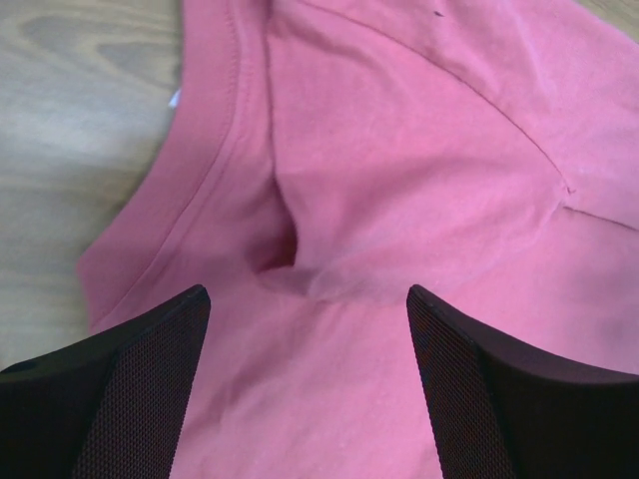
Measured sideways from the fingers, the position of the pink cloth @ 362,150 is 1.1 inches to the right.
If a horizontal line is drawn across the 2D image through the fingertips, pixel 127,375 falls below it.
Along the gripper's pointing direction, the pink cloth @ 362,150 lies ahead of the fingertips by 3.4 inches.
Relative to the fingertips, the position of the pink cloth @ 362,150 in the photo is higher.
